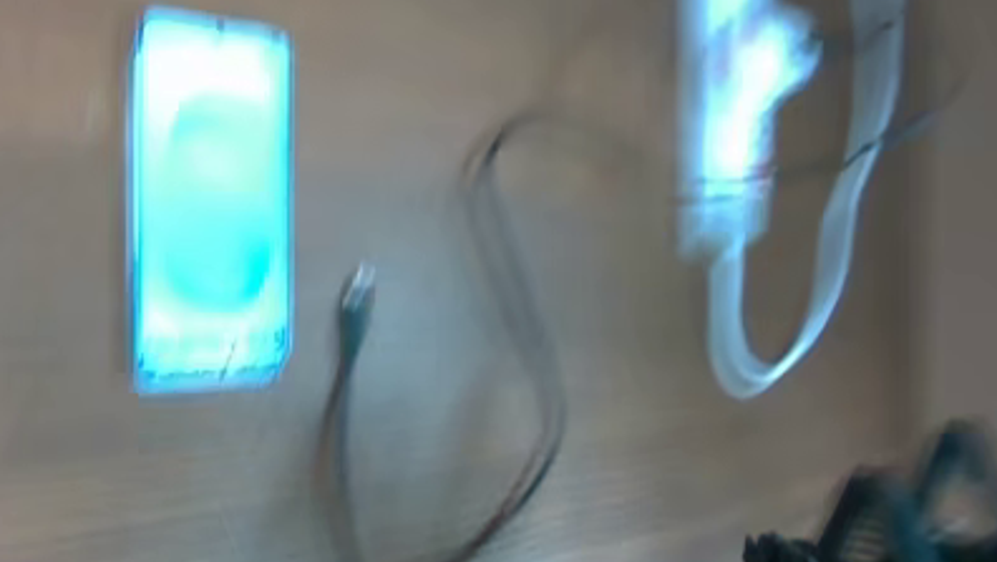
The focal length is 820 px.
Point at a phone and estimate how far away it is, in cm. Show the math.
Pixel: (210, 76)
Edges: (210, 16), (210, 389)
Apparent span = 389 - 16 = 373 px
Physical span ≈ 15.9 cm
Distance from the camera = focal length * physical span / apparent span = 820 * 15.9 / 373 = 35.0 cm
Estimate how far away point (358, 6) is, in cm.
39.6
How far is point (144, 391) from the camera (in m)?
0.334
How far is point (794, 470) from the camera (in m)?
0.667
